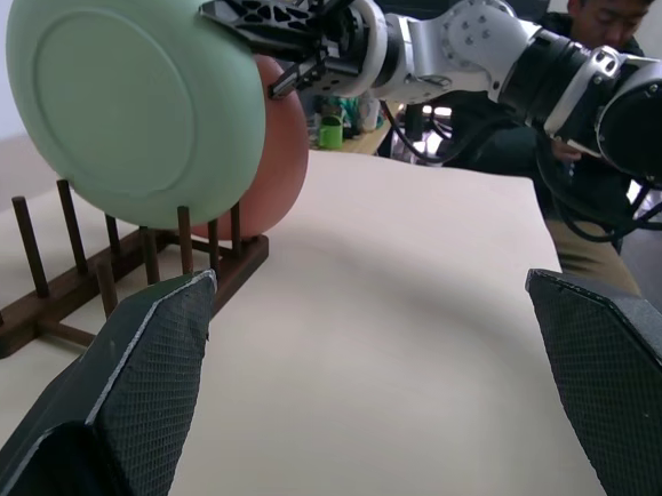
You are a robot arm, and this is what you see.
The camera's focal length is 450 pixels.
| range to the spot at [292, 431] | 0.257 m |
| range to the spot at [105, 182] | 0.307 m |
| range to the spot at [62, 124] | 0.293 m |
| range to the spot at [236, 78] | 0.258 m |
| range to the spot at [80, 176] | 0.311 m |
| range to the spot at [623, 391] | 0.069 m |
